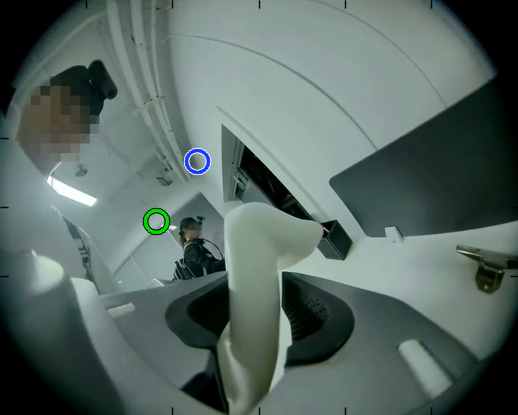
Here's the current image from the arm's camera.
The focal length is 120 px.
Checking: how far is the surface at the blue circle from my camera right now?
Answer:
2.13m
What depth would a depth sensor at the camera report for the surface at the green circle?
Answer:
2.29m
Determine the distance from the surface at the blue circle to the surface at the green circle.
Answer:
1.67m
